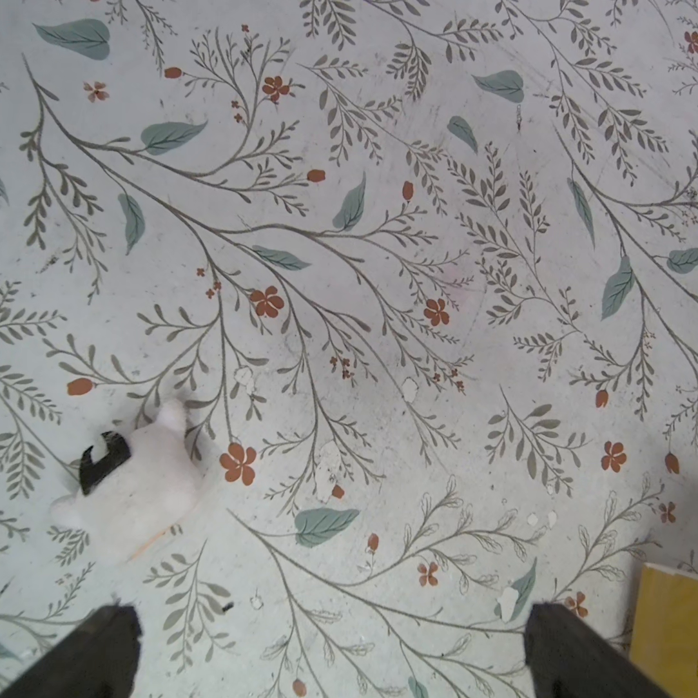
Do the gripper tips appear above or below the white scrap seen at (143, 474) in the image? below
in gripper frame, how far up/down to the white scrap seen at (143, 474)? 2.1 centimeters down
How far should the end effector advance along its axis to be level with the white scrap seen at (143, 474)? 7.8 centimeters
